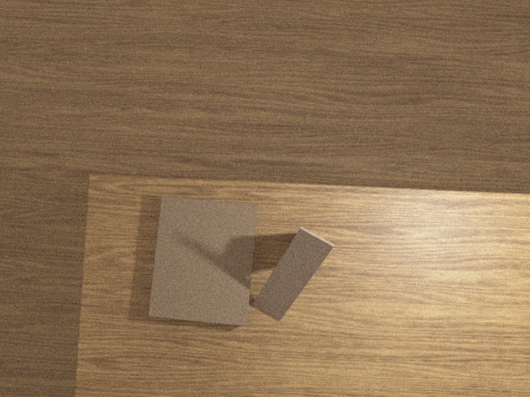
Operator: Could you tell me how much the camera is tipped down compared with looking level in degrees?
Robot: 86
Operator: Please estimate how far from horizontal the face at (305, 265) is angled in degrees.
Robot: 49
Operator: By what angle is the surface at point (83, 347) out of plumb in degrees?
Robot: 89
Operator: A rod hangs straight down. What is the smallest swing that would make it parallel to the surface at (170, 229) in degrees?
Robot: 90
